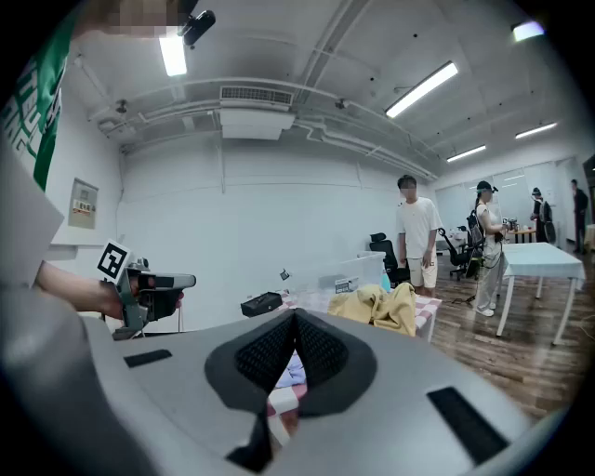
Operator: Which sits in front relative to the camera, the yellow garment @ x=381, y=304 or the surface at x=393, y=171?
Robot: The yellow garment @ x=381, y=304.
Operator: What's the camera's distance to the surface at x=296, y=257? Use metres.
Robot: 2.13 m.
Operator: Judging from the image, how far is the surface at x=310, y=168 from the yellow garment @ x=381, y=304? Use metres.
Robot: 2.37 m.
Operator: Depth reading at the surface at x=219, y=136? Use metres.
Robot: 1.72 m.
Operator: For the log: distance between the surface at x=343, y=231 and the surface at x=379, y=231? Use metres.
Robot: 1.00 m.
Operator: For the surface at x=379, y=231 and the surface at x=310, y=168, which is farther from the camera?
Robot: The surface at x=379, y=231.
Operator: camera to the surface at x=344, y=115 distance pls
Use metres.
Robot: 1.85 m.
